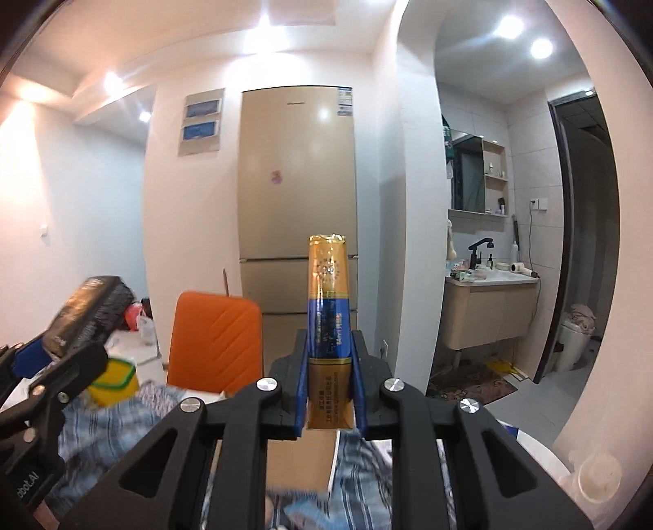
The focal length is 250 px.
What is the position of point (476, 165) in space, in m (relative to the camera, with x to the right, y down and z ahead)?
(1.118, -0.800, 1.497)

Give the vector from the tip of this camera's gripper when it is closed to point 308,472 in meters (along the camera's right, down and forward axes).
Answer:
(-0.029, 0.281, 0.175)

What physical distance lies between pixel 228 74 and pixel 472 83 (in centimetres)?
190.6

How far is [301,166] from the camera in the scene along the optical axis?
1.01 m

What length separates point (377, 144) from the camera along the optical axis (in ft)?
4.95

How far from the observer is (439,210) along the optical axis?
1.16 meters

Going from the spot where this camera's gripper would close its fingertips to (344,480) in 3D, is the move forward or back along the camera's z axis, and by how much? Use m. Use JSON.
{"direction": "forward", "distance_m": 0.159}

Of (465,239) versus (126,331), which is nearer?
(465,239)

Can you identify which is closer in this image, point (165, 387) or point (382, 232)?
point (165, 387)

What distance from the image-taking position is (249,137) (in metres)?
0.96

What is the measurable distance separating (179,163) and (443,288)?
6.315 feet

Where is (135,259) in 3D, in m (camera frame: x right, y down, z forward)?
(-2.588, -0.175, 2.698)

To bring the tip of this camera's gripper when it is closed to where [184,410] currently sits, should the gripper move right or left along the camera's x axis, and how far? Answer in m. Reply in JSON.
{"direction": "left", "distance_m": 0.044}

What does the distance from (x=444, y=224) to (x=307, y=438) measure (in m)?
1.16

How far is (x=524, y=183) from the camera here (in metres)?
1.46

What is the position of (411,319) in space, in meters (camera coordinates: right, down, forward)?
(0.454, 0.247, 1.257)

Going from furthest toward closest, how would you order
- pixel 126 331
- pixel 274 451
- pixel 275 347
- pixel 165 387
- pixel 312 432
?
pixel 126 331, pixel 275 347, pixel 165 387, pixel 312 432, pixel 274 451

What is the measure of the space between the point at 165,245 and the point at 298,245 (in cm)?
112.4

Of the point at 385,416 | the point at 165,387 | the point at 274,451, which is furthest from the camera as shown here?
the point at 165,387

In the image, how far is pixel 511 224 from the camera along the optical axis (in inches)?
64.72

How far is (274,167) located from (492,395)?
77.20 inches

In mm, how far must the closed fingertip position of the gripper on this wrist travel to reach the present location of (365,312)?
1638

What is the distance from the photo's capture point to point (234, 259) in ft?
5.18

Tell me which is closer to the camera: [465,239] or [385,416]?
[385,416]

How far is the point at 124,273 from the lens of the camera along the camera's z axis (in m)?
2.52

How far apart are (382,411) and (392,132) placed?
1473 mm

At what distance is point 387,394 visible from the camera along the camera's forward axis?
0.07 m
